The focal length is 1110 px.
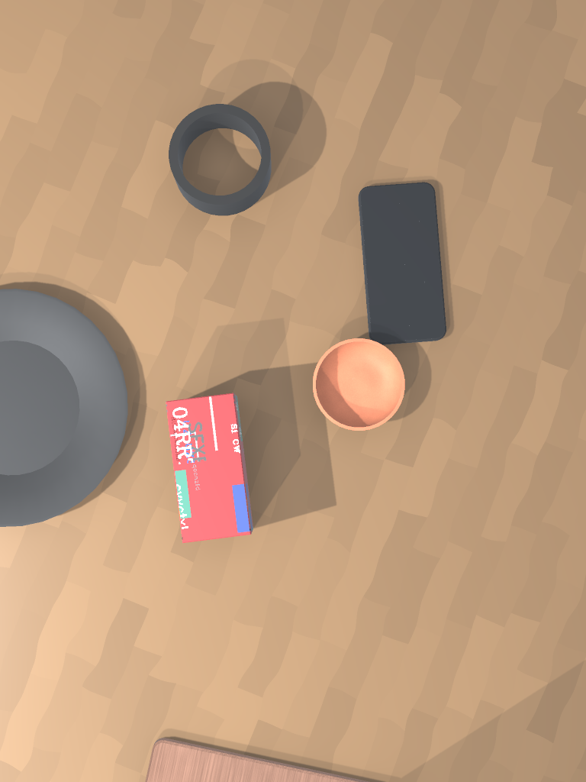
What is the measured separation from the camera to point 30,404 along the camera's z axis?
3.395 ft

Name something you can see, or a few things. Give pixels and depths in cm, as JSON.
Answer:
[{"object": "box", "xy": [209, 467], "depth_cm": 96.6}]

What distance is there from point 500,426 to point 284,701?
0.326m

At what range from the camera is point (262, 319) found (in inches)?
41.12

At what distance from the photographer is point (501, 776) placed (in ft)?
3.360

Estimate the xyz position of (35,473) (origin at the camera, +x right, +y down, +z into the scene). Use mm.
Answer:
(-240, 76, 1031)

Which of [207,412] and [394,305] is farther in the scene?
[394,305]

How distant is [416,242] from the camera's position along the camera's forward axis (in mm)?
1041

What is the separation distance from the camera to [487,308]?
1.047 m

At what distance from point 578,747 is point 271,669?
0.294 meters

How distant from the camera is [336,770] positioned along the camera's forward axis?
1023 mm

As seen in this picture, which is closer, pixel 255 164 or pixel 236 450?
pixel 236 450

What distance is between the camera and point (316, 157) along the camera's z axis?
1.053 meters

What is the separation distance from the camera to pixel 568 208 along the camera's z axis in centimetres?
105.2

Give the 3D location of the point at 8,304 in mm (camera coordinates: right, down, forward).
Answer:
(-265, -81, 1029)

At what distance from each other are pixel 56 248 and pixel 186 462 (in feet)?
0.820

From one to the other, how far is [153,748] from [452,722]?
27.7 centimetres
